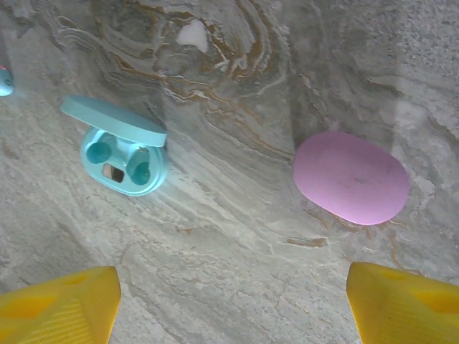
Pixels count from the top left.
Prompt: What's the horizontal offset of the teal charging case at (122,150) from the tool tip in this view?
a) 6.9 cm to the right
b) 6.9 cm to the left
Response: b) 6.9 cm to the left

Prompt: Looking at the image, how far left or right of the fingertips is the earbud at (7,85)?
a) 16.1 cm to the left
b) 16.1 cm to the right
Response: a) 16.1 cm to the left

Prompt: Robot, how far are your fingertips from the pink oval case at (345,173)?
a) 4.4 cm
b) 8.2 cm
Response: b) 8.2 cm

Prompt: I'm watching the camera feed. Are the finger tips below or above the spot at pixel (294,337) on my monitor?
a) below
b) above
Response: b) above

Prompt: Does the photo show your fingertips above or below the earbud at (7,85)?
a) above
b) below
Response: b) below

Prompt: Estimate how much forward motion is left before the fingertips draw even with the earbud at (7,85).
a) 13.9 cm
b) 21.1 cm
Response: a) 13.9 cm

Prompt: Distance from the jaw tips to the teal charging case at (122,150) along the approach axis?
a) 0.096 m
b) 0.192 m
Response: a) 0.096 m

